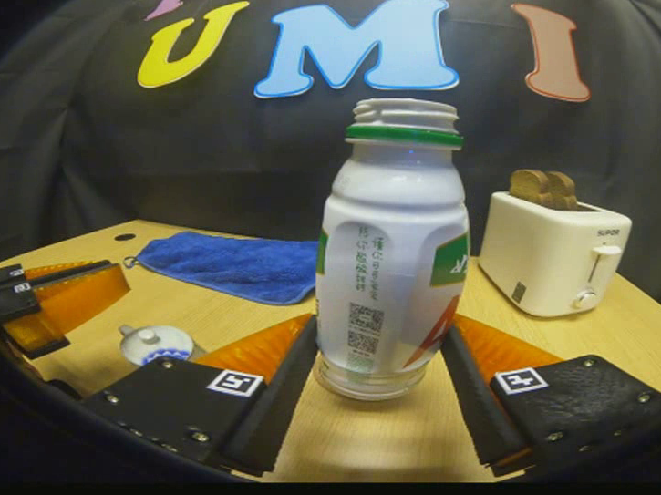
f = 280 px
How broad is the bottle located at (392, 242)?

~56 millimeters

